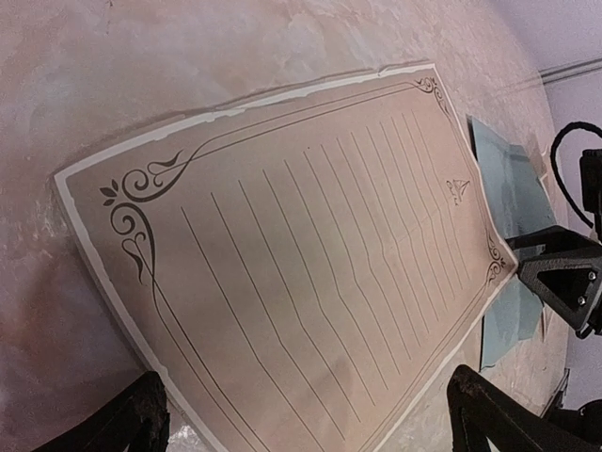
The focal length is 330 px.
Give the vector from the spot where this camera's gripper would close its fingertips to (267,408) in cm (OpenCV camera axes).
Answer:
(-1.5, 2.2, 2.6)

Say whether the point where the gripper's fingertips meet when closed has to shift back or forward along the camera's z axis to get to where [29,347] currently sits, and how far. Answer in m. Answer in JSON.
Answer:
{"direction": "back", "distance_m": 0.021}

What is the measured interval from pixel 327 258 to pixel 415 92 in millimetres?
136

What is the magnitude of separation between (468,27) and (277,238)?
0.359 meters

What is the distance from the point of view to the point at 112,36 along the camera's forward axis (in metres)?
0.096

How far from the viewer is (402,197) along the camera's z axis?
0.601 feet

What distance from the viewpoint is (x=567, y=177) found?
0.602 meters

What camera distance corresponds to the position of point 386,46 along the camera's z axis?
19.2 centimetres

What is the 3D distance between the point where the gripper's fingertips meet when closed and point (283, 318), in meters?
0.039

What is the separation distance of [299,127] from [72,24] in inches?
4.16

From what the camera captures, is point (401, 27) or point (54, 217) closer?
point (54, 217)

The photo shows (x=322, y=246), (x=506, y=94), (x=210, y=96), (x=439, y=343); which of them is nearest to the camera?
(x=210, y=96)

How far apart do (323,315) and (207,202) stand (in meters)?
0.069

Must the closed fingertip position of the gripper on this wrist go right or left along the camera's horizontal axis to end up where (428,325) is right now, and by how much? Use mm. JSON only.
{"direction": "right", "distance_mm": 76}

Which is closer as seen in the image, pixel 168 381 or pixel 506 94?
pixel 168 381

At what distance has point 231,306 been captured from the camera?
0.117 meters

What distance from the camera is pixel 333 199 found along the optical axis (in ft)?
0.494

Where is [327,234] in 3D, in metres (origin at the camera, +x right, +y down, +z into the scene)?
(0.011, 0.003, 0.146)

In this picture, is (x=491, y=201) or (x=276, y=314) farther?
(x=491, y=201)

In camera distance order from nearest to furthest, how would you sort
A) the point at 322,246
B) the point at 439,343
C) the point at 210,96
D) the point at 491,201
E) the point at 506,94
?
1. the point at 210,96
2. the point at 322,246
3. the point at 439,343
4. the point at 491,201
5. the point at 506,94

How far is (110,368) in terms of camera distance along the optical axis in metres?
0.089

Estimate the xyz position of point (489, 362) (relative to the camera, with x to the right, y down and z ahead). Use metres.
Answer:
(0.165, 0.119, 0.244)

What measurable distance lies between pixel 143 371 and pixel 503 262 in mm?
269

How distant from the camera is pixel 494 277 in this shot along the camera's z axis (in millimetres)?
244

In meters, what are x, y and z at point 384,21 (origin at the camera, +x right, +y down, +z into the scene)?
(0.057, -0.143, 0.196)

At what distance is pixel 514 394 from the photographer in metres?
0.294

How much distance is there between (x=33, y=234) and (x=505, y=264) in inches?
11.99
